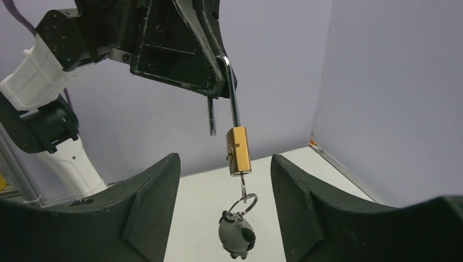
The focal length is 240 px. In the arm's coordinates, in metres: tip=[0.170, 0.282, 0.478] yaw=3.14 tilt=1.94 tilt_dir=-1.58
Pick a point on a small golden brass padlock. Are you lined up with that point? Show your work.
Small golden brass padlock: at (238, 150)
Going straight down, the gripper lands at: (225, 159)
Gap right in the picture ≈ 0.008 m
Gap up in the picture ≈ -0.012 m, ignoring height (the point only appears above the landing spot because of the viewpoint)
Picture right, in the arm's axes = (cos(yaw), sin(yaw)) = (cos(3.14), sin(3.14)) = (-1.000, 0.002)
Picture up, in the arm's axes = (-sin(yaw), cos(yaw)) = (-0.002, -1.000)
Move = gap right · picture right + gap up · picture up = 0.008 · (-1.000, 0.002) + (-0.012) · (-0.002, -1.000) = (-0.008, 0.012) m
New position = tip + move = (0.170, 0.282) + (-0.008, 0.012) = (0.162, 0.294) m
Distance to move = √((-0.008)² + 0.012²) = 0.014 m
Lined up (within 0.02 m)? 0.014 < 0.02, so yes
